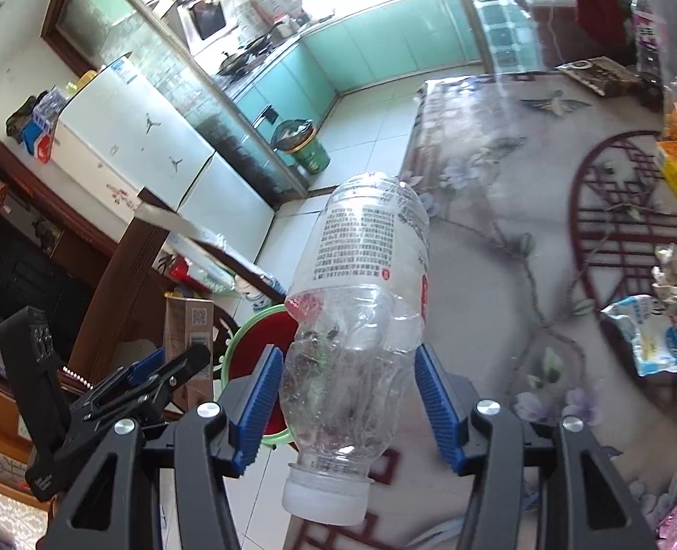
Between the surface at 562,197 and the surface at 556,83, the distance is 31.4 cm.
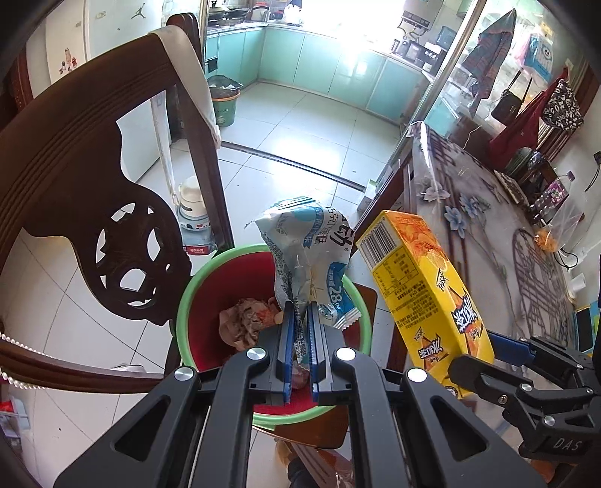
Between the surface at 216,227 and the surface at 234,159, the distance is 108.3 cm.
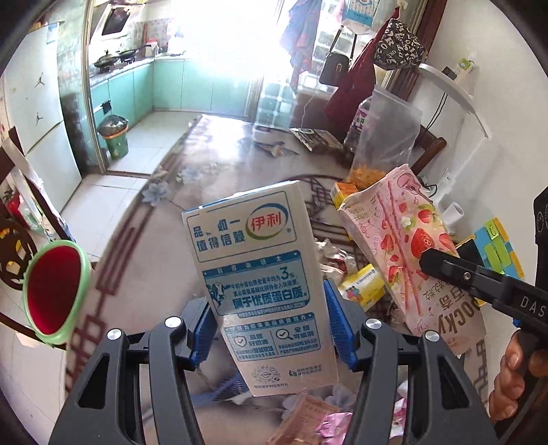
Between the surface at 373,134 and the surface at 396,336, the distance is 49.6 cm.
